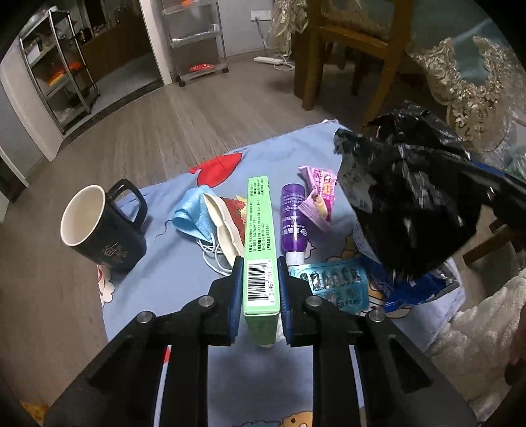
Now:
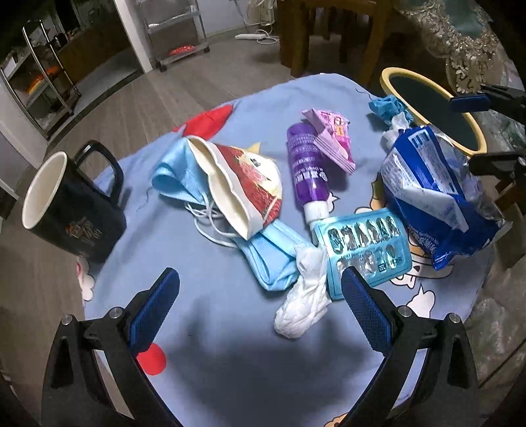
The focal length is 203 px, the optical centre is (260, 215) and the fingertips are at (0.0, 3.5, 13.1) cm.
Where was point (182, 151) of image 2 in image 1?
[197, 201]
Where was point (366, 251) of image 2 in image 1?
[328, 292]
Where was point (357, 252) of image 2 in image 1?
[320, 292]
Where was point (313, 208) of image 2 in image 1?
[292, 256]
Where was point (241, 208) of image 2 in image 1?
[238, 254]
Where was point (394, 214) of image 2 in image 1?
[359, 264]
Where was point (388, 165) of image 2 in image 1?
[358, 226]
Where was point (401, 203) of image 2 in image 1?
[365, 257]
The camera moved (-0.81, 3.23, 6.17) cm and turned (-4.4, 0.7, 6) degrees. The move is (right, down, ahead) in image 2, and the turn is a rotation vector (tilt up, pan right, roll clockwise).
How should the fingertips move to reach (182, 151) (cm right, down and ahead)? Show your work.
Same point in image 1: (197, 201)
Lens distortion: too large to triangulate
Depth by eye ≈ 17.5 cm
Right of the camera ≈ -7.4 cm
Down from the camera ≈ -6.0 cm
From the fingertips = (right, down, depth) - fingertips = (-7.4, -6.0, 17.5) - (0.0, 3.5, 13.1) = (-7.4, -9.5, 4.4) cm
Between the fingers? no
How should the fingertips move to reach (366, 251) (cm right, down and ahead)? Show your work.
Same point in image 1: (328, 292)
Lens distortion: too large to triangulate
Depth by eye ≈ 15.9 cm
Right of the camera ≈ 9.3 cm
Down from the camera ≈ 3.2 cm
From the fingertips = (right, down, depth) - fingertips = (9.3, 3.2, 15.9) - (0.0, 3.5, 13.1) = (9.3, -0.3, 2.8) cm
Between the fingers? no
